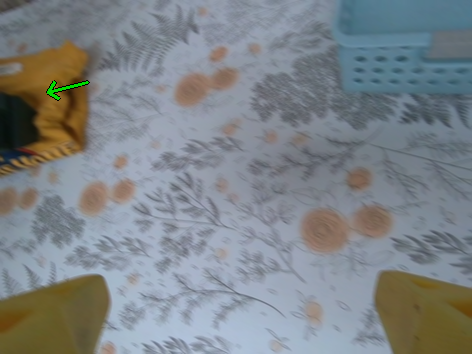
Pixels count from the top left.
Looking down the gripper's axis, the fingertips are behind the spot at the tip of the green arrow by 0.294 m.
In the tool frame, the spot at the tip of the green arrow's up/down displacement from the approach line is 0.017 m up.
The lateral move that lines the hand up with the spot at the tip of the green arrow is 0.233 m left.
